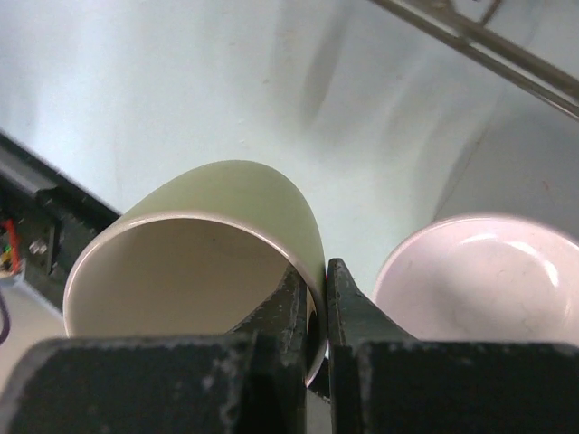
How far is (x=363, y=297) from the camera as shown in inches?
3.92

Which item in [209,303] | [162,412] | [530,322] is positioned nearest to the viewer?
[162,412]

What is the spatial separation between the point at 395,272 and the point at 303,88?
0.417 feet

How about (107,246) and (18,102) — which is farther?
(18,102)

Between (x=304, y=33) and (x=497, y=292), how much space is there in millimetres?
188

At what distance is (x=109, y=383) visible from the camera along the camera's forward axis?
33mm

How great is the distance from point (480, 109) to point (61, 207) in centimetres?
37.8

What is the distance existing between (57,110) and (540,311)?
0.41 meters

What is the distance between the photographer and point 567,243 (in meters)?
0.15

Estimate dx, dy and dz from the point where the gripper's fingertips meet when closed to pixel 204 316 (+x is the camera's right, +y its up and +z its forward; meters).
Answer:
(-0.048, -0.025, 0.023)

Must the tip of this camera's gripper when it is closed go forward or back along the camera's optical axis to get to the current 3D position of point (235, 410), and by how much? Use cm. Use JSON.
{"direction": "back", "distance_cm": 11.6}

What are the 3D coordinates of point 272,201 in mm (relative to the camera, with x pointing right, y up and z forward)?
(-5, 5, 133)

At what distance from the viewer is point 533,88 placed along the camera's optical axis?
18.2 cm

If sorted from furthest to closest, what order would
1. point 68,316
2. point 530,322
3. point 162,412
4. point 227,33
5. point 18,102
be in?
point 18,102 → point 227,33 → point 530,322 → point 68,316 → point 162,412

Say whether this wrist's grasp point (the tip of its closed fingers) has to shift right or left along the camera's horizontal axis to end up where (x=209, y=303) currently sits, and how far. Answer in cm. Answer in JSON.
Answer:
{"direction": "left", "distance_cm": 4.6}

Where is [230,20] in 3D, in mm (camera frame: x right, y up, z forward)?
(-38, 128, 257)

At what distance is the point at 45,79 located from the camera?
364mm

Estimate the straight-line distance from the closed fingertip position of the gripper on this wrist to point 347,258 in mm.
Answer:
112

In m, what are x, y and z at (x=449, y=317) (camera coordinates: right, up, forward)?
(0.093, -0.059, 0.220)

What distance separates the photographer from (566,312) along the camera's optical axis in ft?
0.59

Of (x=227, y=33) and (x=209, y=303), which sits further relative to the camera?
(x=227, y=33)

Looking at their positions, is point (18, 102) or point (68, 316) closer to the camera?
point (68, 316)

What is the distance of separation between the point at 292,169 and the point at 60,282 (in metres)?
0.30

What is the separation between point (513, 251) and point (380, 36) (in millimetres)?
138

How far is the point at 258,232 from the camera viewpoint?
110mm

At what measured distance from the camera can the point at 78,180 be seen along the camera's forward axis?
0.38m

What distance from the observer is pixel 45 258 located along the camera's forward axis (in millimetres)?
417
